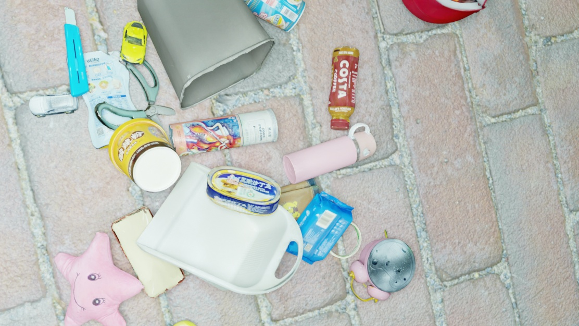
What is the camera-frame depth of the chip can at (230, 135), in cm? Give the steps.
Edge pixels: (171, 140), (277, 124)
Real span across the line of sight ≈ 21.9 cm
Span in pixels = √((277 - 171)² + (140 - 124)²) = 107 px
Focal length ≈ 480 px
Depth = focal length · real span / span in pixels = 480 · 21.9 / 107 = 98.2 cm
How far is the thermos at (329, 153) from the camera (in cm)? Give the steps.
Edge pixels: (286, 174), (372, 135)
Real span across the line of sight ≈ 20.4 cm
Span in pixels = √((372 - 286)² + (174 - 135)²) = 94 px
Depth = focal length · real span / span in pixels = 480 · 20.4 / 94 = 104.2 cm
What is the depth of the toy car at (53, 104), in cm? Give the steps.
Edge pixels: (29, 107), (78, 103)
Real span across the line of sight ≈ 9.5 cm
Span in pixels = √((78 - 29)² + (107 - 103)²) = 49 px
Depth = focal length · real span / span in pixels = 480 · 9.5 / 49 = 93.1 cm
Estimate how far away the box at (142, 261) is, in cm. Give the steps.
Edge pixels: (127, 214), (168, 290)
Real span across the line of sight ≈ 16.8 cm
Span in pixels = √((168 - 127)² + (290 - 214)²) = 86 px
Depth = focal length · real span / span in pixels = 480 · 16.8 / 86 = 93.8 cm
